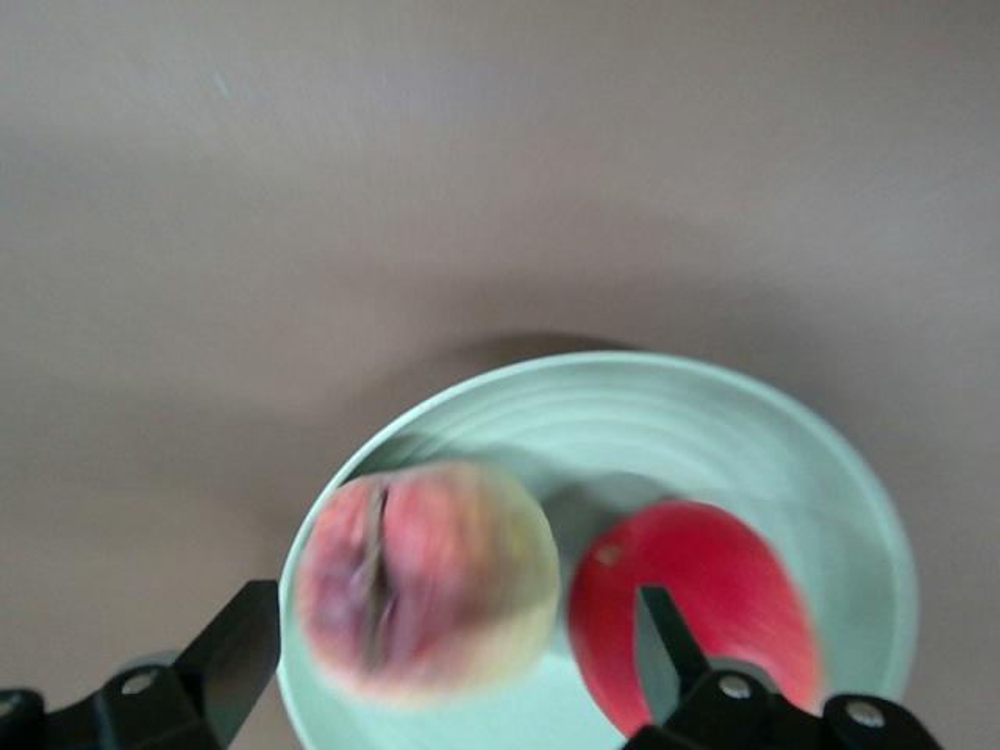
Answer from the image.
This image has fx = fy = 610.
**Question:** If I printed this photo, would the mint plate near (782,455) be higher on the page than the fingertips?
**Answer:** yes

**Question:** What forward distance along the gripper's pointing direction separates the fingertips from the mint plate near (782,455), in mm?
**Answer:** 54 mm

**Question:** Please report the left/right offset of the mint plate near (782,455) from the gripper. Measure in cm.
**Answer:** right: 11.1 cm

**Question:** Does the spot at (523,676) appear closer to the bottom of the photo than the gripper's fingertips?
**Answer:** yes

